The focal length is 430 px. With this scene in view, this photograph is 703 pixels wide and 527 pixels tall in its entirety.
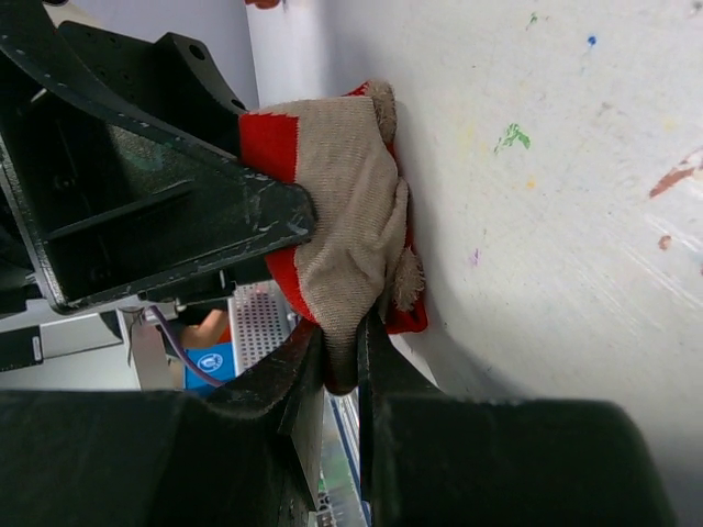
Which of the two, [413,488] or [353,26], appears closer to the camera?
[413,488]

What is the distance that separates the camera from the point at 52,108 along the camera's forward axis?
5.05 inches

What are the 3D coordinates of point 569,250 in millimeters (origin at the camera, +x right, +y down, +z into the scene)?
(33, -2, 67)

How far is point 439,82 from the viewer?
0.097m

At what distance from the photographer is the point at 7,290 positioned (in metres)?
0.224

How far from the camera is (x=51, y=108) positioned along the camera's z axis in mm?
128

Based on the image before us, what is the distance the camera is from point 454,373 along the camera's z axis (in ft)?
0.394

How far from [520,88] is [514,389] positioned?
0.195 ft

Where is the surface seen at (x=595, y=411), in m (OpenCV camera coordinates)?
(0.018, 0.012, 0.033)

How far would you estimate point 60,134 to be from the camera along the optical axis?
0.134 metres

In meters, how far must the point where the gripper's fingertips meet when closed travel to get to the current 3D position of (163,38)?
0.141

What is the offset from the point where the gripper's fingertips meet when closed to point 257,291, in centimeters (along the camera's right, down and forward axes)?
(-19.8, 4.1, 70.6)

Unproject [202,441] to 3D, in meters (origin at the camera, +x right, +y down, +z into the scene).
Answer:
(-0.014, 0.016, 0.038)

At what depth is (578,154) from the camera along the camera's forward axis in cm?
6.2

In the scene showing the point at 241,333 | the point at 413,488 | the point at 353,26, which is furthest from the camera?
the point at 241,333

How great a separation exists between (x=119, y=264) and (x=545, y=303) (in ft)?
0.418

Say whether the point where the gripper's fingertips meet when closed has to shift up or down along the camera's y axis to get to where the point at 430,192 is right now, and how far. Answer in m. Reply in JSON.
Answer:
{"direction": "up", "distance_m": 0.036}

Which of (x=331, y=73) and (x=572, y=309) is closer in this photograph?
(x=572, y=309)

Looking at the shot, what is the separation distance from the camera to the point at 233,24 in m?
0.586

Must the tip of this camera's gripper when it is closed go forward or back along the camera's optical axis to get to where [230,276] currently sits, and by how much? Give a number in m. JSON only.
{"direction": "forward", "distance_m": 0.297}

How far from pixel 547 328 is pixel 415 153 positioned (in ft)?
0.200

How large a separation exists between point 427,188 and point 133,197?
88 millimetres

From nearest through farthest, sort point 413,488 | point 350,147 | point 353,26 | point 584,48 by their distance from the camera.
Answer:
point 413,488 < point 584,48 < point 350,147 < point 353,26

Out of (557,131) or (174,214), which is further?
(174,214)

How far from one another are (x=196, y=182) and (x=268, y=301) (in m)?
0.740

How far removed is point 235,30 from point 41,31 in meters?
0.534

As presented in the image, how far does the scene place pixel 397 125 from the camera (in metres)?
0.126
